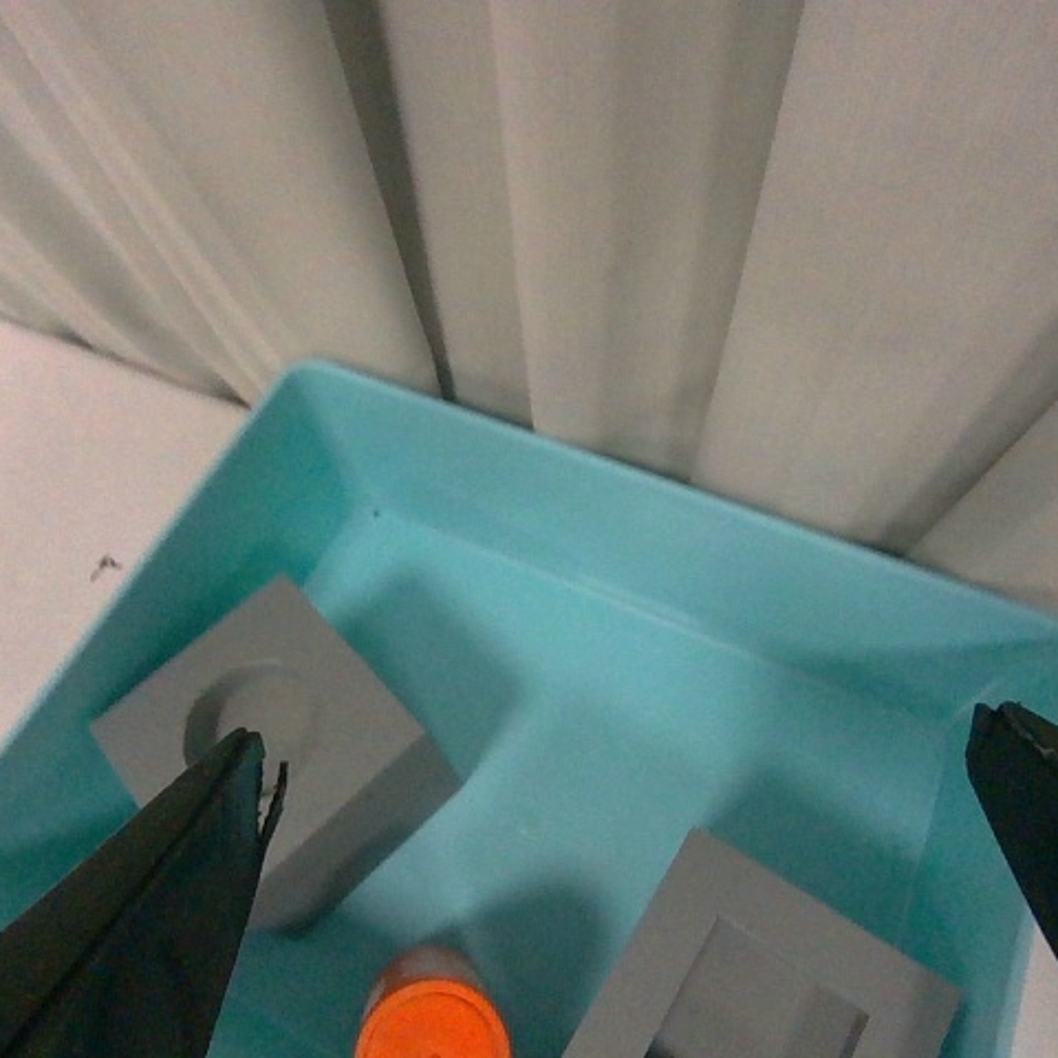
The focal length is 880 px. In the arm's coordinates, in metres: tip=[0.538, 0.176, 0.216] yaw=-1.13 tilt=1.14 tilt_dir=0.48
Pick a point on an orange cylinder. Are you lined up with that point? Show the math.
Orange cylinder: pixel (428, 1017)
Where the gripper would land if lowered straight down: (584, 990)
Offset right in the picture ≈ -0.048 m
Offset up in the picture ≈ -0.007 m
Picture right, in the arm's axes = (cos(yaw), sin(yaw)) = (cos(-1.13), sin(-1.13)) = (0.427, -0.904)
Picture up, in the arm's axes = (-sin(yaw), cos(yaw)) = (0.904, 0.427)
Move = offset right · picture right + offset up · picture up = -0.048 · (0.427, -0.904) + (-0.007) · (0.904, 0.427) = (-0.027, 0.040) m
New position = tip + move = (0.538, 0.176) + (-0.027, 0.040) = (0.511, 0.216) m
Distance to move = √((-0.027)² + 0.040²) = 0.048 m
Lined up (within 0.02 m)? 0.048 ≥ 0.02, so no
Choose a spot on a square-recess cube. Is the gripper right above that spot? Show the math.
Square-recess cube: pixel (765, 970)
Where the gripper would land if lowered straight down: (584, 990)
Offset right in the picture ≈ 0.056 m
Offset up in the picture ≈ 0.007 m
Picture right, in the arm's axes = (cos(yaw), sin(yaw)) = (cos(-1.13), sin(-1.13)) = (0.427, -0.904)
Picture up, in the arm's axes = (-sin(yaw), cos(yaw)) = (0.904, 0.427)
Move = offset right · picture right + offset up · picture up = 0.056 · (0.427, -0.904) + 0.007 · (0.904, 0.427) = (0.030, -0.048) m
New position = tip + move = (0.538, 0.176) + (0.030, -0.048) = (0.568, 0.128) m
Distance to move = √(0.030² + (-0.048)²) = 0.057 m
Lined up (within 0.02 m)? 0.057 ≥ 0.02, so no
